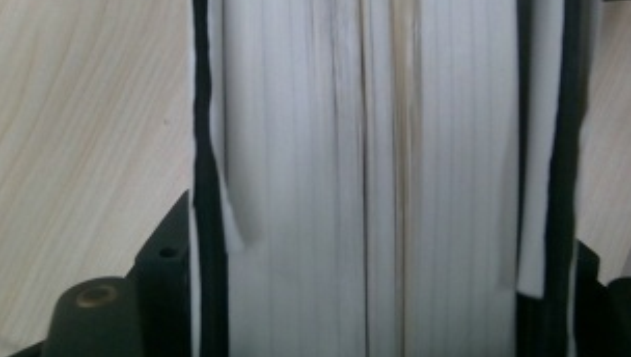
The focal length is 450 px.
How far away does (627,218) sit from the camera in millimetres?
267

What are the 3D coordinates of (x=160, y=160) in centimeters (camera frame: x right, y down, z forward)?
(-9.2, -1.0, 26.5)

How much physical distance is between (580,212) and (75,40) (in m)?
0.319

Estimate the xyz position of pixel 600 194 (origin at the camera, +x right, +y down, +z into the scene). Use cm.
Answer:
(16.8, 0.9, 26.8)

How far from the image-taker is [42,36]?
0.886ft

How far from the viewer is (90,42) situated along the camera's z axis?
0.270 m

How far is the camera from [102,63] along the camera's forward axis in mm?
269

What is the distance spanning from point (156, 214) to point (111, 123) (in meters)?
0.062

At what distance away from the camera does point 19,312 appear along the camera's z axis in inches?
10.12

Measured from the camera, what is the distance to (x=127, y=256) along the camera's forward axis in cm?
26.0

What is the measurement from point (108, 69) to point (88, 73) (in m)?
0.013

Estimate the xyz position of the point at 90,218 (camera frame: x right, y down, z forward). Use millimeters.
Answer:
(-133, 24, 262)

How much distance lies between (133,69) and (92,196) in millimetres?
80

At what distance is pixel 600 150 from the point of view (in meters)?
0.270

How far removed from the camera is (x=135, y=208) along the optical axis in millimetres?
263

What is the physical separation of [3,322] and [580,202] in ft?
1.137

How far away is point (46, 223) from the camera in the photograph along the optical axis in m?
0.261

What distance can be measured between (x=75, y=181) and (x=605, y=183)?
313 millimetres
